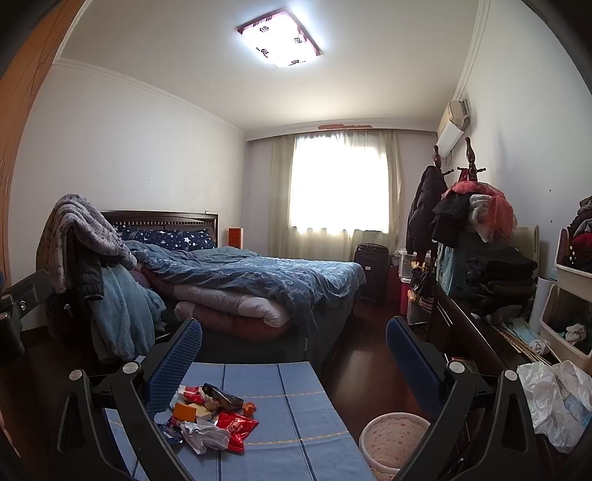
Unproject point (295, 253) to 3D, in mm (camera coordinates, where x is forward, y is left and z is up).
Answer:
(3544, -39, 5)

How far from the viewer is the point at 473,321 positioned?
630mm

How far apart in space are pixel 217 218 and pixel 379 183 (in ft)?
8.161

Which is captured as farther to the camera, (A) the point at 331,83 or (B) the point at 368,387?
(A) the point at 331,83

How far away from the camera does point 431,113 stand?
225.6cm

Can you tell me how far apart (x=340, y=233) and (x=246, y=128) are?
2455 millimetres

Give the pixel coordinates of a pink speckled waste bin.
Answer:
[392,440]

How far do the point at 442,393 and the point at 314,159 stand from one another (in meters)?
3.622

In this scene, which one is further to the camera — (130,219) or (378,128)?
(378,128)

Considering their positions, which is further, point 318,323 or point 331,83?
point 331,83

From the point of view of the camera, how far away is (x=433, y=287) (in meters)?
1.616

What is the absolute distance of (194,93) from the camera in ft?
6.979

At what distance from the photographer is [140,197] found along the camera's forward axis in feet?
6.672

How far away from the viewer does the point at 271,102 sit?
2587mm

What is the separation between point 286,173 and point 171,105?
6.864 feet

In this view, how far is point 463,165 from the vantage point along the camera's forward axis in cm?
182.9

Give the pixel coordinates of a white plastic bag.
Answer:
[555,400]

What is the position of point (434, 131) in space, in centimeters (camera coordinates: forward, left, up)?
(254.6, -213.8, 183.2)

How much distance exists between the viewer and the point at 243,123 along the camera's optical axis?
10.833 feet
